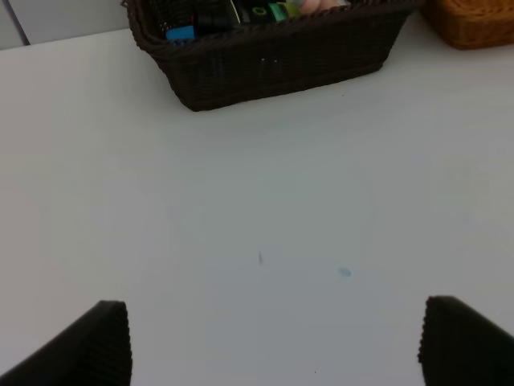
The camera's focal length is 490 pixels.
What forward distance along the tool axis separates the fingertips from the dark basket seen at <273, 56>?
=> Approximately 0.384 m.
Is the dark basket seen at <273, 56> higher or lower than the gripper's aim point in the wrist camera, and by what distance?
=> 0.014 m up.
